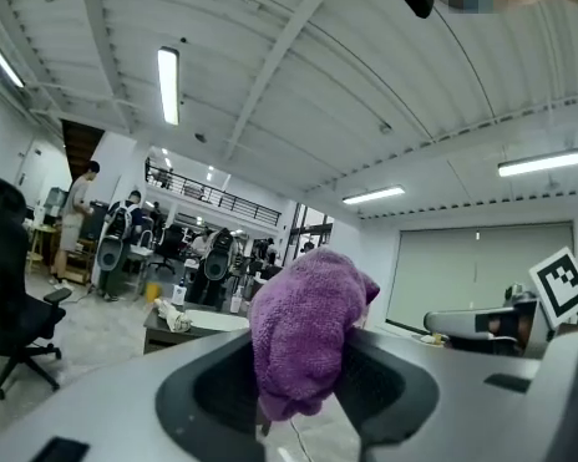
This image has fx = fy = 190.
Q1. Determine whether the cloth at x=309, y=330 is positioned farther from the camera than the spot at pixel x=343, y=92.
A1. No.

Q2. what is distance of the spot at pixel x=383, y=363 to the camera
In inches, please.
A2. 2.2

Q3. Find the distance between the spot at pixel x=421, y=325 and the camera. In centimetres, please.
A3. 306.6

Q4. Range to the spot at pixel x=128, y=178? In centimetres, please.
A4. 267.0

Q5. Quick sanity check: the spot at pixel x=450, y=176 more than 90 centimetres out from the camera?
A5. Yes.

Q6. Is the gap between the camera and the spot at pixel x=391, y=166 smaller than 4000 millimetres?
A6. Yes.

